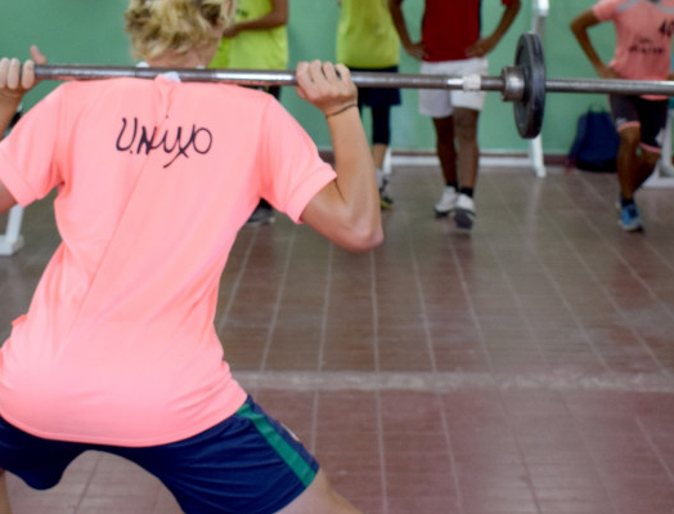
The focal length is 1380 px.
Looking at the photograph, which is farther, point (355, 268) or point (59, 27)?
point (59, 27)

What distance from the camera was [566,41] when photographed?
9.73 metres

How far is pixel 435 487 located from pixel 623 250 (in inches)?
138

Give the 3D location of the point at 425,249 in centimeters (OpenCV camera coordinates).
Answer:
(44, -4, 701)

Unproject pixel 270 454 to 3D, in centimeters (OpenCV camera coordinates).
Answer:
(-11, 31, 220)

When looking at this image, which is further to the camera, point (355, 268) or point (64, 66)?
point (355, 268)

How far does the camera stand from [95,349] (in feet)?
6.96

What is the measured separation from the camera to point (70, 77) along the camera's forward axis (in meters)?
2.45

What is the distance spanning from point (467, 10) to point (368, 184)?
5377 millimetres

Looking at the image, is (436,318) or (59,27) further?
(59,27)

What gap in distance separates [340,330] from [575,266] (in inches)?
66.3

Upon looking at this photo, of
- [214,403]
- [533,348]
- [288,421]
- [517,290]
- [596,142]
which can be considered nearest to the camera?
[214,403]

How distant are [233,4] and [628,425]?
7.97ft

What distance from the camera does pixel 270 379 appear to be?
15.6 ft

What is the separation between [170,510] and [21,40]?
671 cm

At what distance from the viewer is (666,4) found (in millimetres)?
7376

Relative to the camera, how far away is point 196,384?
215 centimetres

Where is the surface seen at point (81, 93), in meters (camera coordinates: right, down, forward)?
(-0.41, -0.27, 2.22)

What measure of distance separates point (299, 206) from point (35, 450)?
592 millimetres

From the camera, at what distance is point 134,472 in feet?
12.6

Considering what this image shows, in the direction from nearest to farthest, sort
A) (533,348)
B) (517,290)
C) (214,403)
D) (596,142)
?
(214,403), (533,348), (517,290), (596,142)

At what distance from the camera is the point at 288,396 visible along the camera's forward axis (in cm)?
458

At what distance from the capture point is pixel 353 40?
7907 mm
